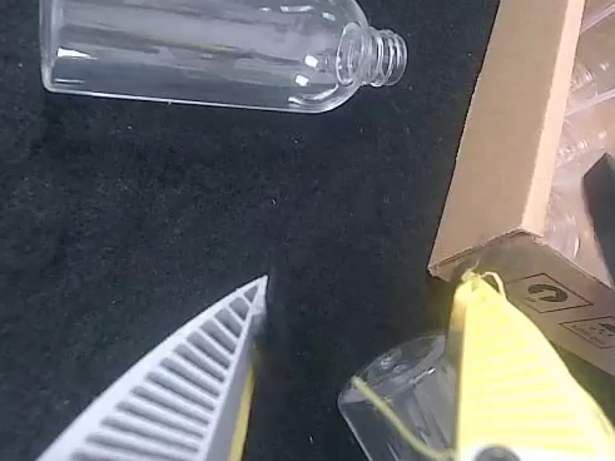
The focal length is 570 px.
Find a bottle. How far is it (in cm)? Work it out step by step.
Location: (203, 40)
Edge pixels: (38, 6), (403, 38)
Size in the image = √((403 - 38)² + (38 - 6)²) = 366 px
Actual size ≈ 11.0 cm
Depth = focal length × actual size / size in the image = 570 × 11.0 / 366 = 17.1 cm
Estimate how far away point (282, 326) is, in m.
0.176
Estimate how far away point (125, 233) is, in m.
0.163
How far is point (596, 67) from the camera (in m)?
0.279
